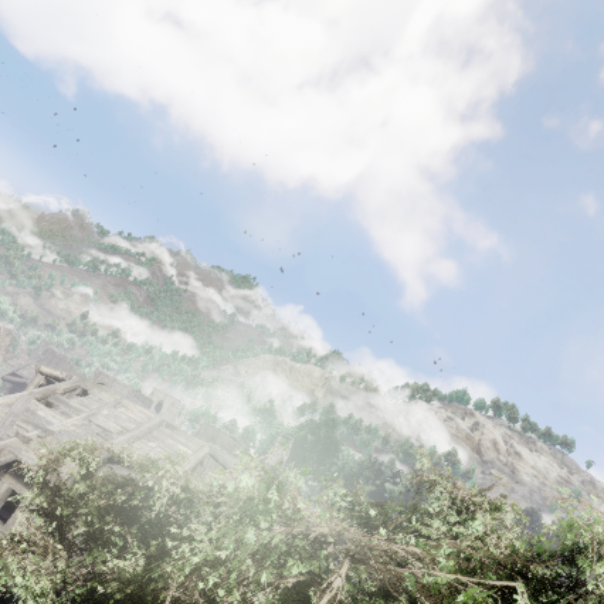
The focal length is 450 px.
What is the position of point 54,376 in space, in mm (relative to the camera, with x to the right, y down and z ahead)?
(-11841, 3453, 20896)

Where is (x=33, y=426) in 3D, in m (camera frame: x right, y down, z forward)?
(-9.64, 4.35, 15.72)

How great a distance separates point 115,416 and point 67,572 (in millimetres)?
11086

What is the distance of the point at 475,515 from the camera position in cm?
712

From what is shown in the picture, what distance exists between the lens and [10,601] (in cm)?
1694

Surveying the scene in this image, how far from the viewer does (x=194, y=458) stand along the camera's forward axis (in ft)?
58.3

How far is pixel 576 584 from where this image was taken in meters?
4.01

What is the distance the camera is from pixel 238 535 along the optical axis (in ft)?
10.6

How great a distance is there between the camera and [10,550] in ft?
25.0

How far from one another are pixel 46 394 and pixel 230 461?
821 cm

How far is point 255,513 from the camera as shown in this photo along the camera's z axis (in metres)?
3.28

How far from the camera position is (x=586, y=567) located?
3.52m

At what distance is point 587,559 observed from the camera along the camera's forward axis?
375cm

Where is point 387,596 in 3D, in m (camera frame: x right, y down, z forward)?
(1.06, 3.75, 6.21)

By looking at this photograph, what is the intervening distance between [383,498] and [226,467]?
65.2 m
